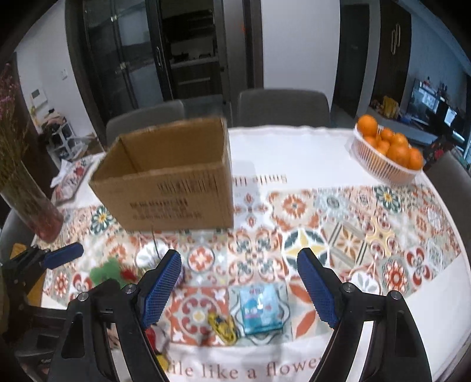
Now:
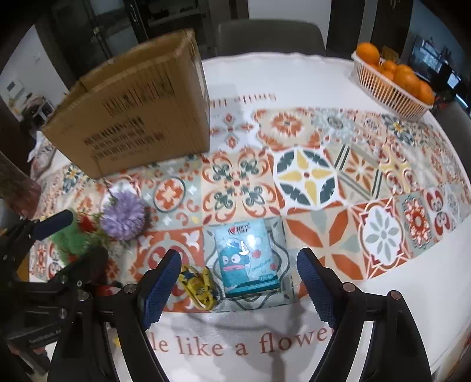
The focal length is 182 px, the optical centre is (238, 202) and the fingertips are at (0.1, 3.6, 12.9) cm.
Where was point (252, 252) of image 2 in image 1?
[265, 306]
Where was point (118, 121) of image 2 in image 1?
[166, 198]
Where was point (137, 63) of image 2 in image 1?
[192, 164]
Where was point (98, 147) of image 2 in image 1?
[142, 211]
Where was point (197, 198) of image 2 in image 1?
[224, 265]
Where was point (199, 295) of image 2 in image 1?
[226, 333]
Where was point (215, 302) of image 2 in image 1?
[236, 339]
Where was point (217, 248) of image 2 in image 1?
[240, 303]
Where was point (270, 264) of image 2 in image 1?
[277, 314]
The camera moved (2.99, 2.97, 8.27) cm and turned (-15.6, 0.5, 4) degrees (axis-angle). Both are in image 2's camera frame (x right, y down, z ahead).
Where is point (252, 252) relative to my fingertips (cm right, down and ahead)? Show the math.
Match in image 1: (265, 306)
Lens distortion: too large to triangulate
Depth by eye ≈ 16.5 cm
Right of the camera ≈ 1.4 cm
Down from the camera ≈ 4.7 cm
From the fingertips = (right, down, depth) - fingertips = (1.4, 4.7, 16.5) - (0.1, 3.6, 12.9) = (1.3, 1.1, 3.6) cm
Would the fingertips close on that exact spot? no
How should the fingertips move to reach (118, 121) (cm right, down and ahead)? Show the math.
Match in image 1: (166, 198)
Lens distortion: too large to triangulate
Depth by eye ≈ 16.3 cm
Right of the camera ≈ -14.0 cm
Down from the camera ≈ -9.5 cm
From the fingertips = (right, down, depth) - fingertips = (-14.0, -9.5, 16.3) - (0.1, 3.6, 12.9) = (-14.1, -13.1, 3.4) cm
Would the fingertips close on that exact spot? no
